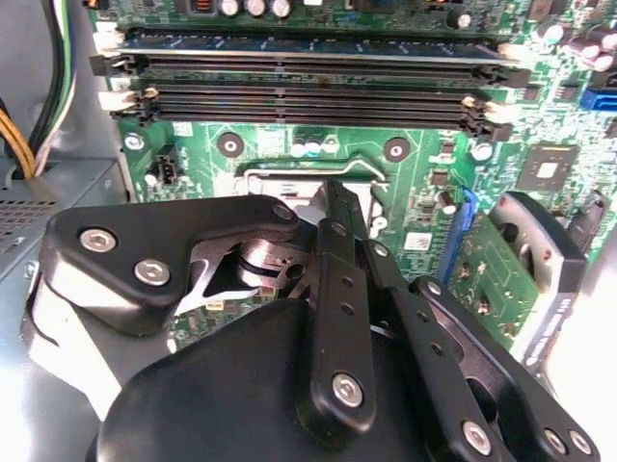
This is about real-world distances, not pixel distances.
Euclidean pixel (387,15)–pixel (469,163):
76 mm
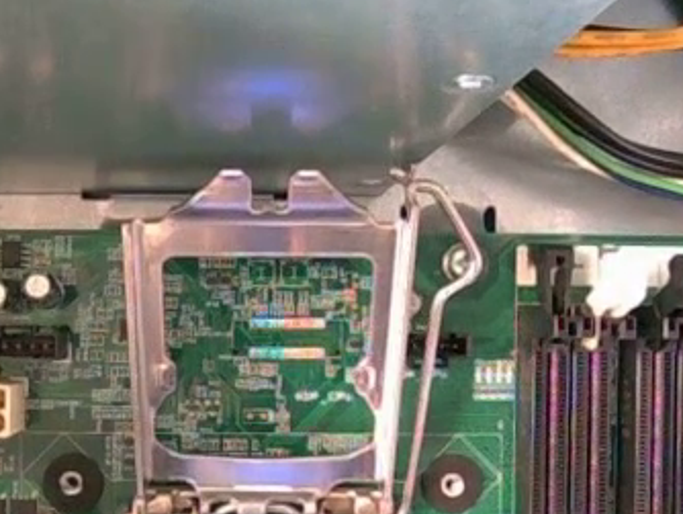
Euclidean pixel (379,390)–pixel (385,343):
10 mm
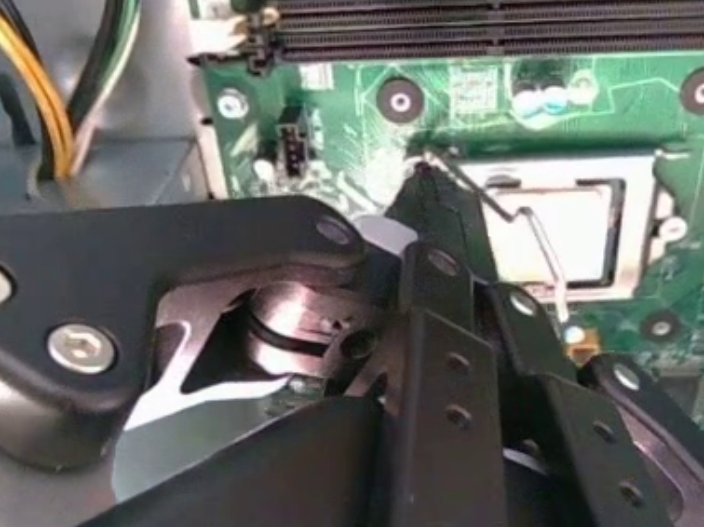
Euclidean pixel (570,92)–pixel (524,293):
72 mm
